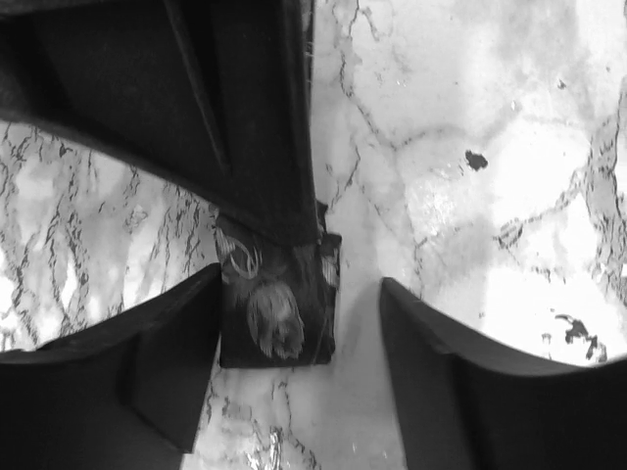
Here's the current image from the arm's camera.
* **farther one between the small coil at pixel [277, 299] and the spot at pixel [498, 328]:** the spot at pixel [498, 328]
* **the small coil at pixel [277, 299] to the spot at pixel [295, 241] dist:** 2cm
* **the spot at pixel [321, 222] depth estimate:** 15cm
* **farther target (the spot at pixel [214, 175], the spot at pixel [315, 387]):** the spot at pixel [315, 387]
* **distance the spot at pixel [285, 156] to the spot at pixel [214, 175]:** 2cm
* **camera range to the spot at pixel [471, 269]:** 15cm
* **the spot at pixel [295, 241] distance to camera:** 12cm
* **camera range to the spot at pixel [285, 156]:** 10cm
